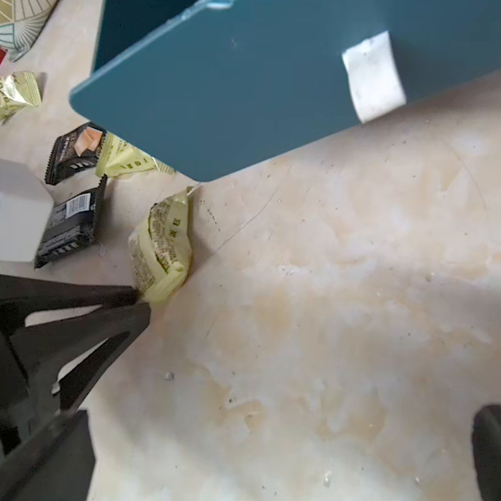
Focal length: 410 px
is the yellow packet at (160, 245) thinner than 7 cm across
yes
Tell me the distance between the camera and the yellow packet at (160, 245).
26.9 cm
